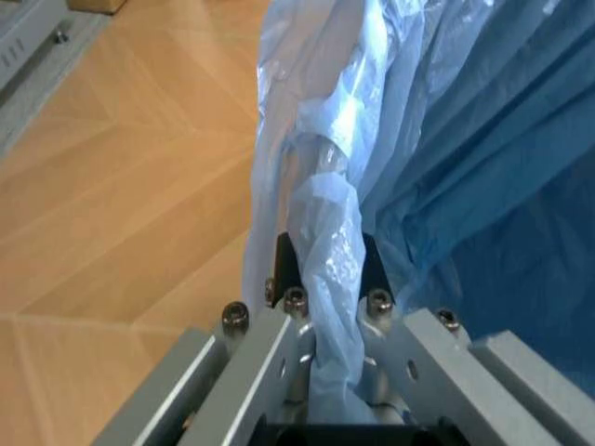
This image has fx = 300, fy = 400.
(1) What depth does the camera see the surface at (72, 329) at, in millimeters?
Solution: roughly 475 mm
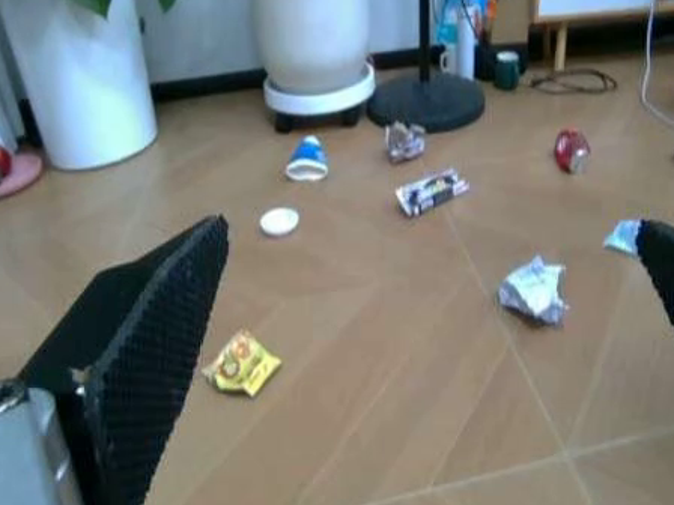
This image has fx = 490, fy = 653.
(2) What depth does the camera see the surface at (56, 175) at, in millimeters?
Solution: roughly 1575 mm
